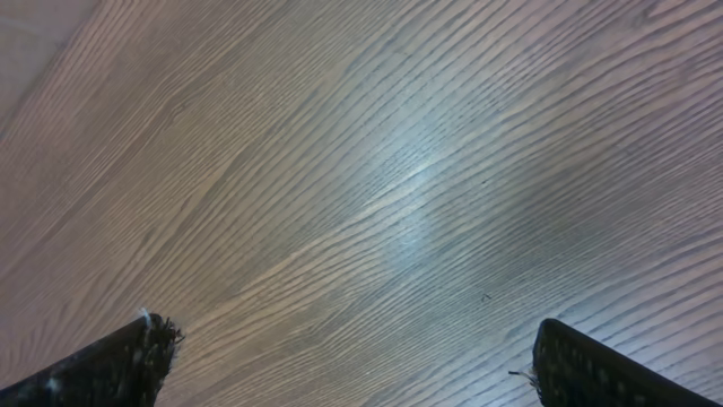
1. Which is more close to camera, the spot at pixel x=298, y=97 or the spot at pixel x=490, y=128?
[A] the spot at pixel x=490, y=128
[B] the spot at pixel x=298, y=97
A
